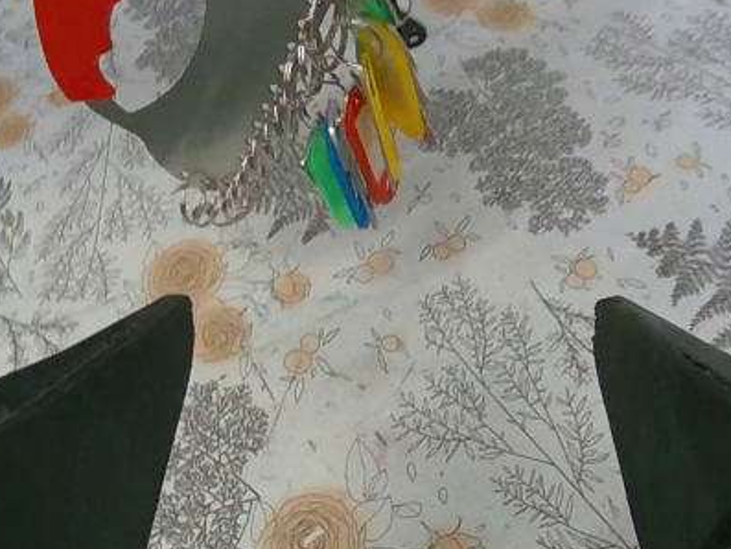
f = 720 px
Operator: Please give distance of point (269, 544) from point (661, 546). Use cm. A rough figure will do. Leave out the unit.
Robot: 20
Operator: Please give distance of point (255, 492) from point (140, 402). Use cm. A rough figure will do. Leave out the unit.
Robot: 19
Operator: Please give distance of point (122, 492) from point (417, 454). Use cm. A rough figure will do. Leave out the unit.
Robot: 19
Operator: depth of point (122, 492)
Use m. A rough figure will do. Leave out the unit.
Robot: 0.12
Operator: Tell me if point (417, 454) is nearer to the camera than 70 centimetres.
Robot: yes
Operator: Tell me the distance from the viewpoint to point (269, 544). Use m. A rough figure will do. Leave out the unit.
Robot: 0.28
